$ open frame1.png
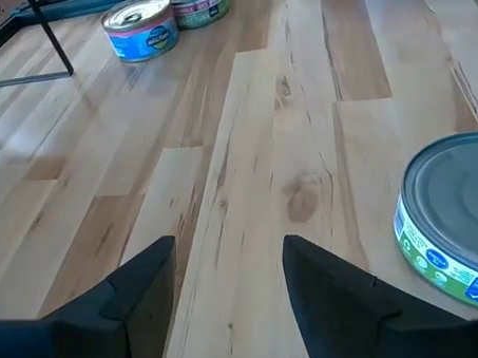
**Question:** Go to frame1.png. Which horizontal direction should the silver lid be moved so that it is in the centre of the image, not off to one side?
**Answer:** Left.

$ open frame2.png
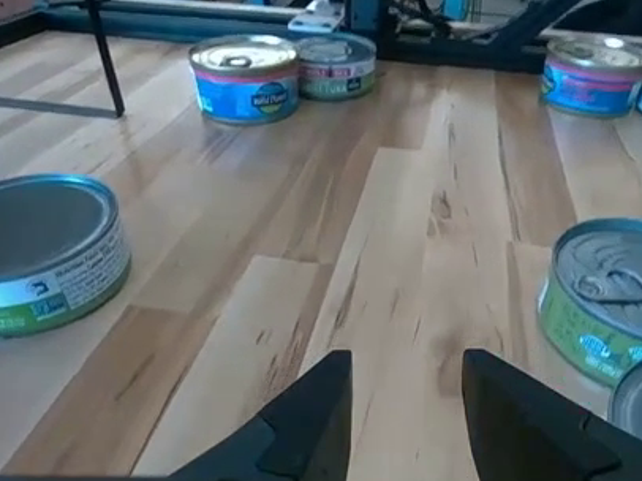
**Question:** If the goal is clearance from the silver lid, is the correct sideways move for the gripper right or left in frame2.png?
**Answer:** Right.

